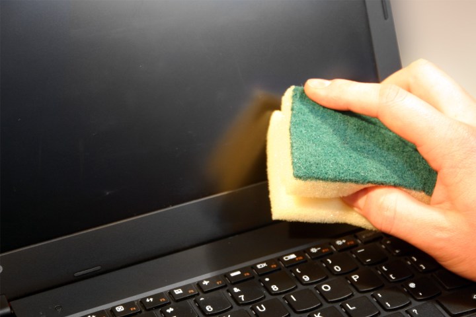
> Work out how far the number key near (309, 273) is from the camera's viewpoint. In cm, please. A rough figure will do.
Roughly 41 cm from the viewpoint.
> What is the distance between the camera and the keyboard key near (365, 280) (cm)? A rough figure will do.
41 cm from the camera.
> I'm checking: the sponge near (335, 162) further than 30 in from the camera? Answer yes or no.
no
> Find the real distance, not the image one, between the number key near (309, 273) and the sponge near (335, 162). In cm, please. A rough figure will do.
Around 6 cm, point to point.
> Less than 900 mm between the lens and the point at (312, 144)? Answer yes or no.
yes
